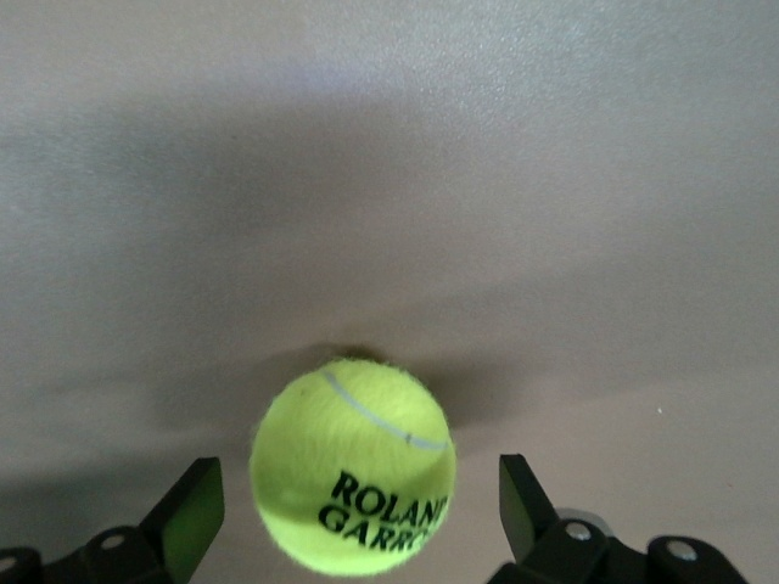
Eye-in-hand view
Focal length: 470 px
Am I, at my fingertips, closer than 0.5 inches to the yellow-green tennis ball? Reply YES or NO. NO.
